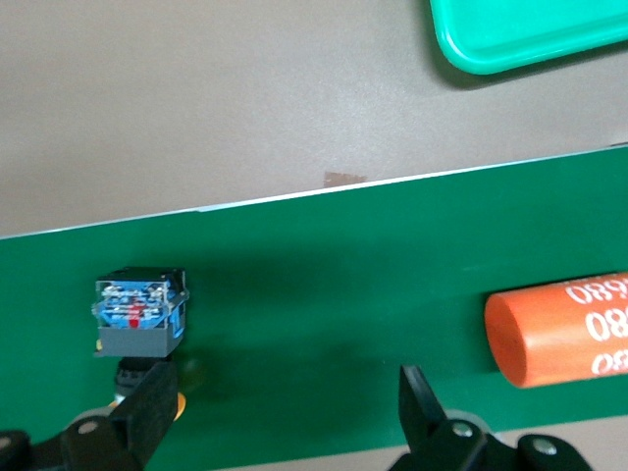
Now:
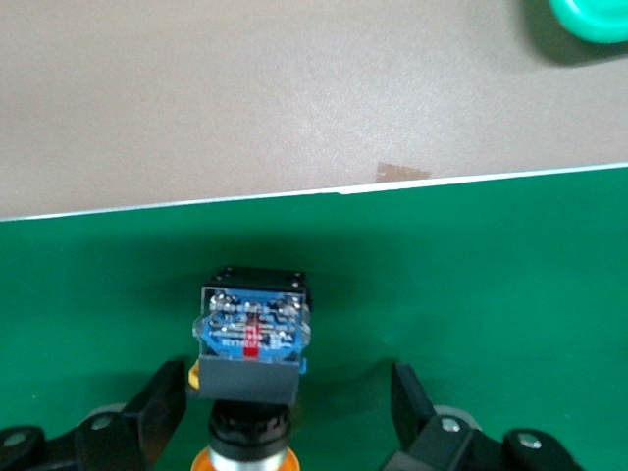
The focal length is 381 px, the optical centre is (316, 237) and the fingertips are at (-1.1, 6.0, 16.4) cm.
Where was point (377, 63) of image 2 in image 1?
[318, 95]
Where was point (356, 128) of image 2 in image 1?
[306, 145]
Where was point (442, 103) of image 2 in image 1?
[371, 123]
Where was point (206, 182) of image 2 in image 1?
[190, 194]
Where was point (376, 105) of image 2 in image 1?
[320, 127]
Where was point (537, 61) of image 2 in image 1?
[442, 87]
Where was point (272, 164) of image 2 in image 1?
[242, 178]
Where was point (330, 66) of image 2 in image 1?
[282, 99]
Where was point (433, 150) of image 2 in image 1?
[367, 159]
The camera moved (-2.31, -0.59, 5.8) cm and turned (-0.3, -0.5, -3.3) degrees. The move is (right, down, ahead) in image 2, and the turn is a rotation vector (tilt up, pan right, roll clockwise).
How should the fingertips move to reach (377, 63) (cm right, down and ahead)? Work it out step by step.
Match in image 1: (318, 95)
Lens distortion: small
With the camera's turn undone = (318, 95) rotated by (0.3, 0.5, 3.3) degrees = (330, 93)
Shift in x = 330 − 377 = -47 px
Pixels from centre = 330 − 316 = 14 px
Depth = (focal length × move right − pixels from centre × move ahead) ÷ shift = (381 × (-2.31) − 14 × 5.8) ÷ (-47) = (-880.11 − 81.2) ÷ (-47) = -961.31 ÷ (-47) = 20.5 cm
Right of the camera = (x − centre x) × depth ÷ focal length = (377 − 316) × 20.5 ÷ 381 = 3.3 cm
Down from the camera = (y − centre y) × depth ÷ focal length = (63 − 237) × 20.5 ÷ 381 = -9.4 cm
Offset = (right, down, depth) − fingertips = (3.3, -9.4, 20.5) − (-1.1, 6.0, 16.4) = (4.4, -15.4, 4.1) cm
Is that point where the fingertips would close? no
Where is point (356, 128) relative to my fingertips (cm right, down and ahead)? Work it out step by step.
Match in image 1: (306, 145)
Lens distortion: small
With the camera's turn undone = (306, 145) rotated by (0.3, 0.5, 3.3) degrees = (315, 143)
Shift in x = 315 − 356 = -41 px
Pixels from centre = 315 − 316 = -1 px
Depth = (focal length × move right − pixels from centre × move ahead) ÷ shift = (381 × (-2.31) − (-1) × 5.8) ÷ (-41) = (-880.11 − (-5.8)) ÷ (-41) = -874.31 ÷ (-41) = 21.3 cm
Right of the camera = (x − centre x) × depth ÷ focal length = (356 − 316) × 21.3 ÷ 381 = 2.2 cm
Down from the camera = (y − centre y) × depth ÷ focal length = (128 − 237) × 21.3 ÷ 381 = -6.1 cm
Offset = (right, down, depth) − fingertips = (2.2, -6.1, 21.3) − (-1.1, 6.0, 16.4) = (3.3, -12.1, 4.9) cm
Is that point where the fingertips would close? no
